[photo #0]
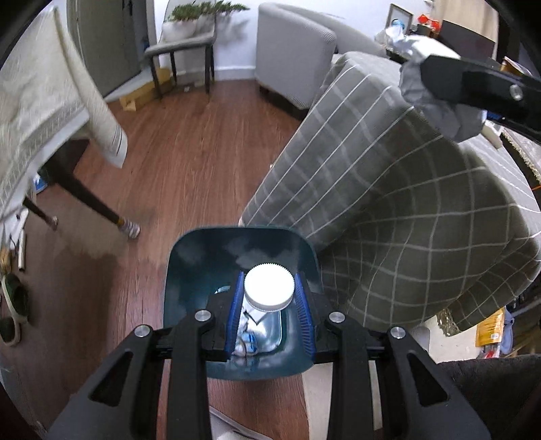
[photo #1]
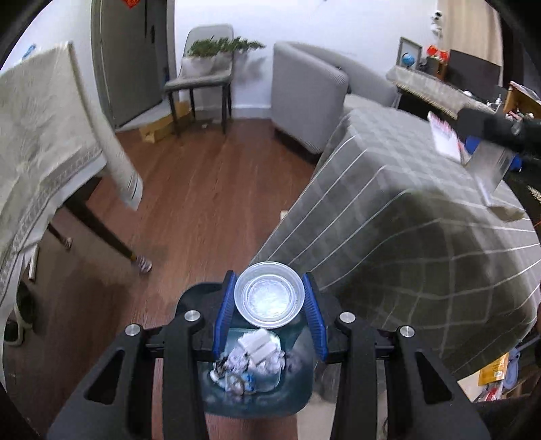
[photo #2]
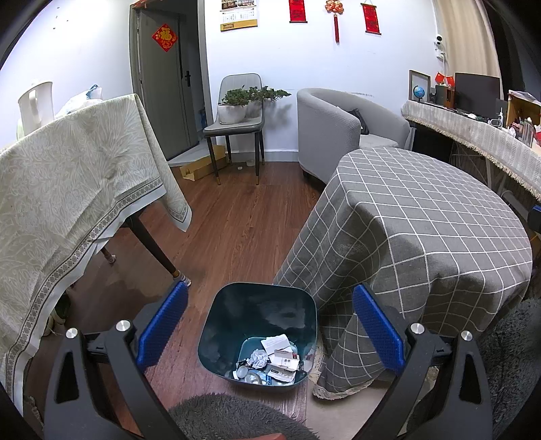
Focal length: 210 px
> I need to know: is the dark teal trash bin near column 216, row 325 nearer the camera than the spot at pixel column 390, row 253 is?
Nope.
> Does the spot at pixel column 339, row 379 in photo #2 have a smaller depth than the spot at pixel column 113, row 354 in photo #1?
Nope.
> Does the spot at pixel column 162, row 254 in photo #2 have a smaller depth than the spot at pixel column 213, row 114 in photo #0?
Yep.
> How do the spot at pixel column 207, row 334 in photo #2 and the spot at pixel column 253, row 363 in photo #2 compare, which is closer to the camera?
The spot at pixel column 207, row 334 in photo #2.
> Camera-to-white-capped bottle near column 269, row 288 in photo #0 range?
11.7 cm.
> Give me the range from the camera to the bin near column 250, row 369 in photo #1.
43.0 cm.
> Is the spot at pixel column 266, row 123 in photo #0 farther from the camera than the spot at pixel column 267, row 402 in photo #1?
Yep.
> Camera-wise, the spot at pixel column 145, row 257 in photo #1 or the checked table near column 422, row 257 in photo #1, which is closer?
The checked table near column 422, row 257 in photo #1.
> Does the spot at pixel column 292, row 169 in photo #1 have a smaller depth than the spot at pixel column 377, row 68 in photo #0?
Nope.
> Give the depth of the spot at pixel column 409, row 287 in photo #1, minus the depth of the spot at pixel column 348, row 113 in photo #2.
-72.2 cm.
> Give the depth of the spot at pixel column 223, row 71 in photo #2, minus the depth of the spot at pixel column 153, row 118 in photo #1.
-23.4 cm.
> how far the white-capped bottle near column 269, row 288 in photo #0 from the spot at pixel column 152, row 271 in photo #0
55.7 cm.
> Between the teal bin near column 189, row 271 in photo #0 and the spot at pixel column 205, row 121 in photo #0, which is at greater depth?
The spot at pixel column 205, row 121 in photo #0.
